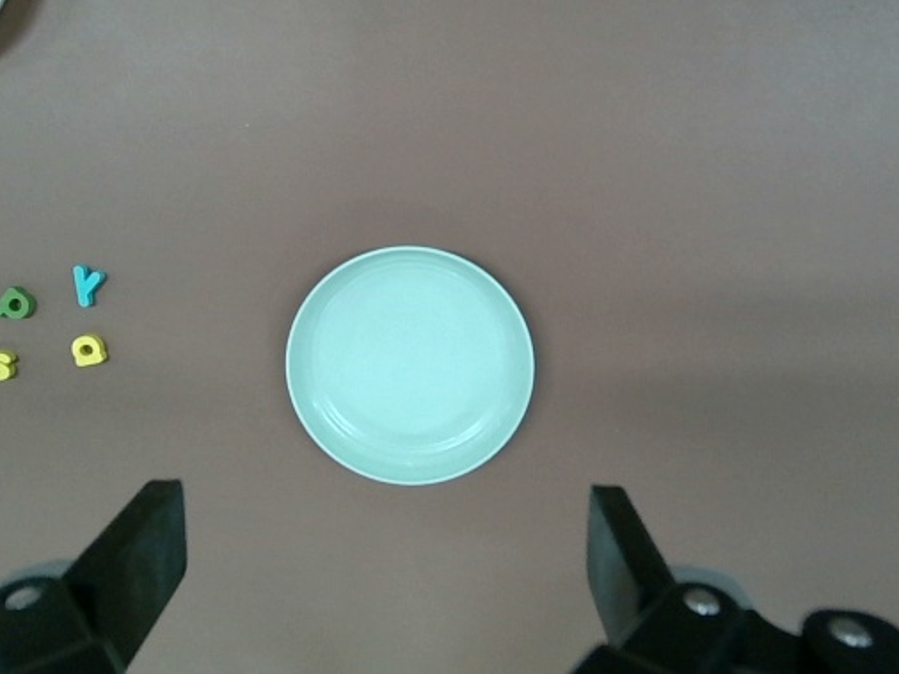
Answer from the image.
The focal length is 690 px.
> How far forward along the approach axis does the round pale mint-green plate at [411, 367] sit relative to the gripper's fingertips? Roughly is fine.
roughly 0.40 metres
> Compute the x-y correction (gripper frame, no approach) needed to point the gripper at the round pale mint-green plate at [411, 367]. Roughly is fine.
0.01 metres left / 0.08 metres down
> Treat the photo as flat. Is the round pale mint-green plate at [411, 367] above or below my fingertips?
above
